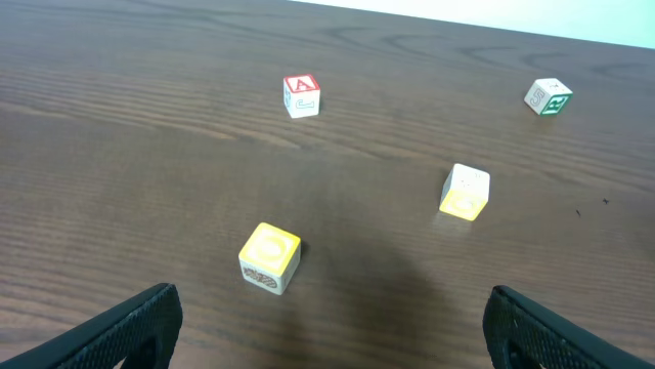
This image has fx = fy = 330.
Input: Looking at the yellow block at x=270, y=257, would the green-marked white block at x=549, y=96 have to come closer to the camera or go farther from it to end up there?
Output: closer
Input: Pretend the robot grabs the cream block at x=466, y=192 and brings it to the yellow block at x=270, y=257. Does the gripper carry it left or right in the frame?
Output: left
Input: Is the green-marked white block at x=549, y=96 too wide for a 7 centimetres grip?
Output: No
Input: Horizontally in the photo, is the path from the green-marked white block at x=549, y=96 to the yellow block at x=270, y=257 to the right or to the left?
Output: left
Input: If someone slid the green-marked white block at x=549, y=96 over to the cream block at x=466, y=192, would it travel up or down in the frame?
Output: down
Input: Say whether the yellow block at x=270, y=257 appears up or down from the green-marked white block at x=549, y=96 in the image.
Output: down
